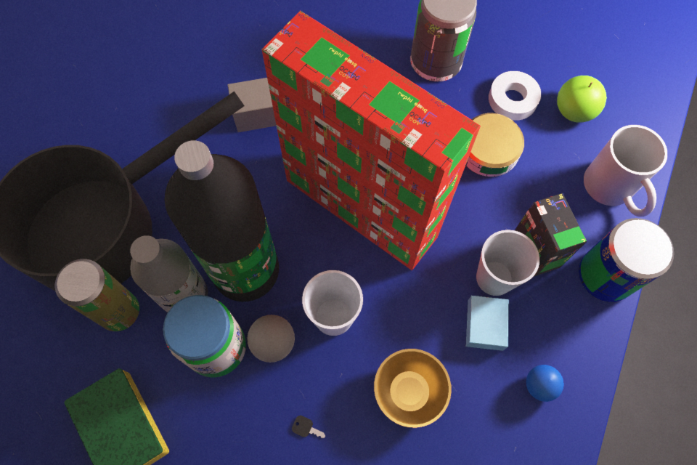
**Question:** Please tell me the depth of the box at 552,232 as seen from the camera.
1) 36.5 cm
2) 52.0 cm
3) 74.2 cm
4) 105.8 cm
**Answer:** 3

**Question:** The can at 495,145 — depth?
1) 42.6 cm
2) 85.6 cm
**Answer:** 2

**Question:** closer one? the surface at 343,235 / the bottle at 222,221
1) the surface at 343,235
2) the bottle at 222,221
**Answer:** 2

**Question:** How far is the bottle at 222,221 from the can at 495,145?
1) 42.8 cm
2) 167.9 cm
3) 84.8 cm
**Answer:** 1

